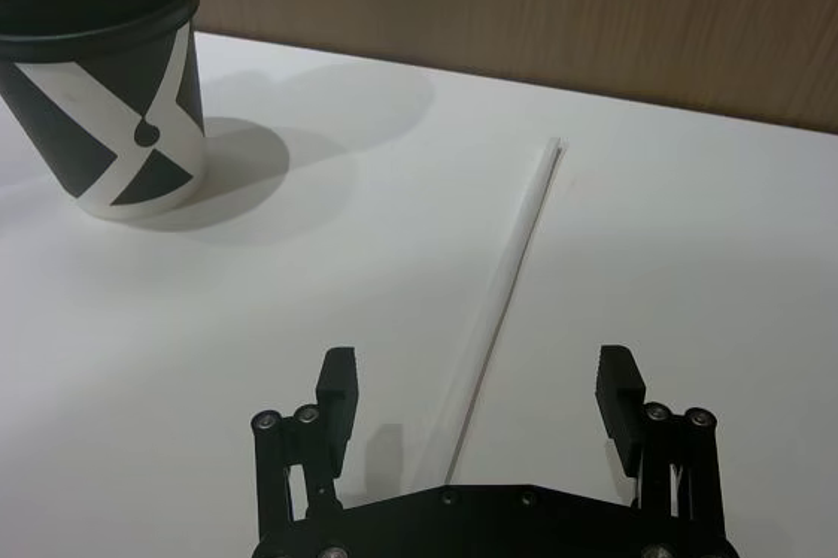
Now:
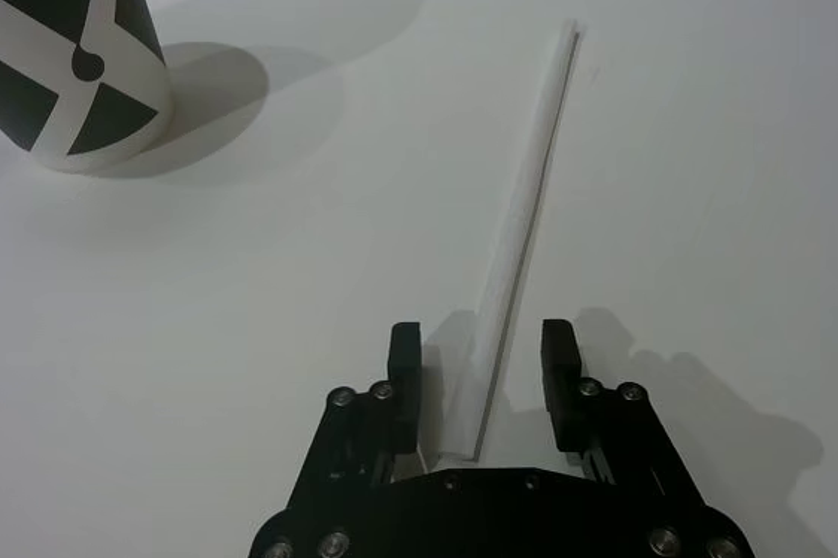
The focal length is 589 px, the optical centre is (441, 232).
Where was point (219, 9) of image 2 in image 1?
[253, 92]
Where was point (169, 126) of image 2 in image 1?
[199, 188]
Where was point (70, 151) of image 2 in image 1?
[114, 202]
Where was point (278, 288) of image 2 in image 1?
[281, 340]
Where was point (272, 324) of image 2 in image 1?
[273, 371]
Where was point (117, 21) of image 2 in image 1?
[177, 101]
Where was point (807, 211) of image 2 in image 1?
[740, 320]
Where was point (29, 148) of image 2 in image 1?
[77, 196]
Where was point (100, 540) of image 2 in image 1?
[103, 544]
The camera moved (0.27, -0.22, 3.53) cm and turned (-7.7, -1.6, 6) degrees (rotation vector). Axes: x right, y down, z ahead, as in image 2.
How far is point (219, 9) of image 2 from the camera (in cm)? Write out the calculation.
Match in image 1: (253, 92)
Lens distortion: small
With the camera's turn undone = (253, 92) rotated by (7.7, 1.6, -6) degrees = (246, 28)
Shift in x = 246 - 219 = 27 px
Pixels from centre = 246 - 441 = -195 px
Depth = (focal length * move right - pixels from centre * move ahead) / shift = (589 * 0.27 - (-195) * 3.53) / 27 = (159.03 - (-688.35)) / 27 = 847.38 / 27 = 31.4 cm
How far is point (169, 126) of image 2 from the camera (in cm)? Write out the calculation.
Match in image 1: (199, 188)
Lens distortion: small
With the camera's turn undone = (199, 188) rotated by (7.7, 1.6, -6) degrees = (207, 133)
Shift in x = 207 - 169 = 38 px
Pixels from centre = 207 - 441 = -234 px
Depth = (focal length * move right - pixels from centre * move ahead) / shift = (589 * 0.27 - (-234) * 3.53) / 38 = (159.03 - (-826.02)) / 38 = 985.05 / 38 = 25.9 cm
